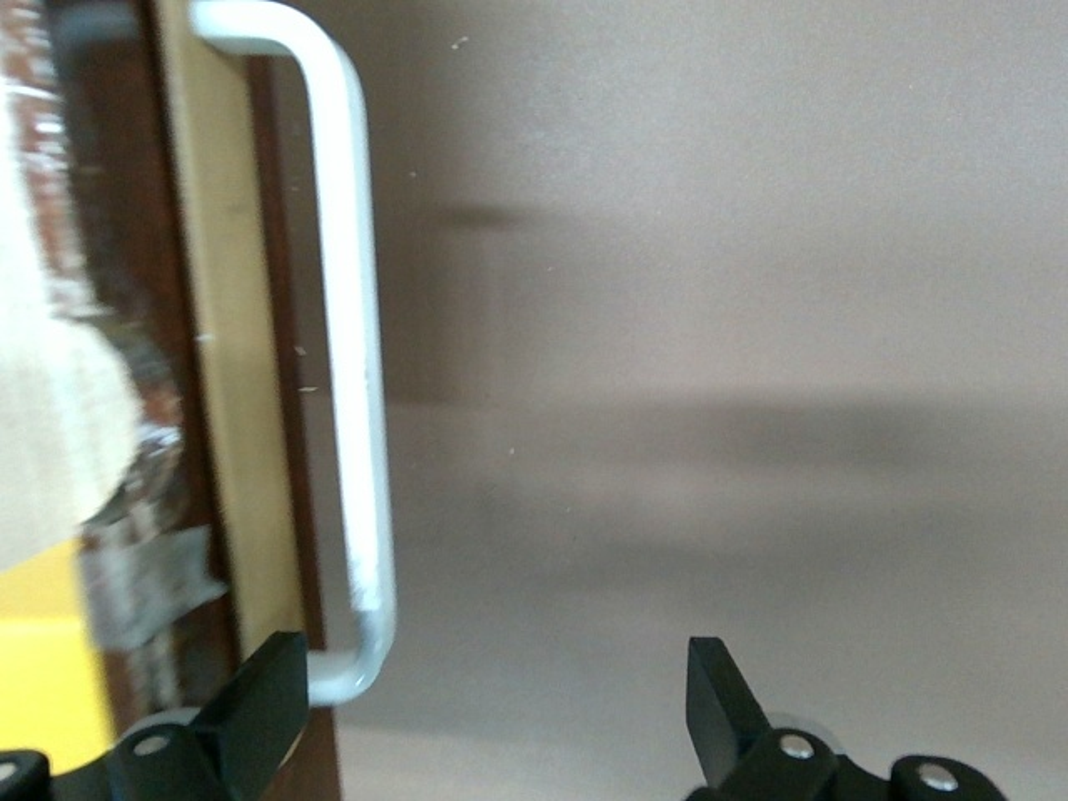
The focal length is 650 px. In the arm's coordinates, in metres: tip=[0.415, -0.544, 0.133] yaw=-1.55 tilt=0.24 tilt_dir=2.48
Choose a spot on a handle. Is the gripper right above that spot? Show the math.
Handle: at (239, 25)
Where the gripper would land: (562, 460)
Offset right in the picture ≈ -0.050 m
Offset up in the picture ≈ 0.145 m
Picture right, in the arm's axes = (cos(yaw), sin(yaw)) = (cos(-1.55), sin(-1.55)) = (0.021, -1.000)
Picture up, in the arm's axes = (-sin(yaw), cos(yaw)) = (1.000, 0.021)
Move = offset right × picture right + offset up × picture up = -0.050 × (0.021, -1.000) + 0.145 × (1.000, 0.021) = (0.144, 0.053) m
New position = tip + move = (0.415, -0.544) + (0.144, 0.053) = (0.559, -0.491) m
Distance to move = √(0.144² + 0.053²) = 0.153 m
Lined up (within 0.02 m)? 0.153 ≥ 0.02, so no
